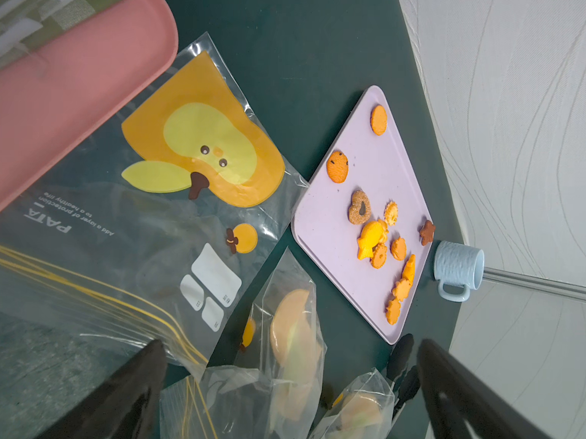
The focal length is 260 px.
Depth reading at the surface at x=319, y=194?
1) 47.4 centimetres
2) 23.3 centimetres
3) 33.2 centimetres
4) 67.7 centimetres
3
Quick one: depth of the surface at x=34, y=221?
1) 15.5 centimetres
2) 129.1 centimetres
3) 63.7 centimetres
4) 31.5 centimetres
1
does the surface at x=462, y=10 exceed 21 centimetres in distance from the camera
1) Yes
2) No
1
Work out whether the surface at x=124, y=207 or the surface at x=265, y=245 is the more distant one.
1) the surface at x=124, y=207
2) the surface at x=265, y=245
2
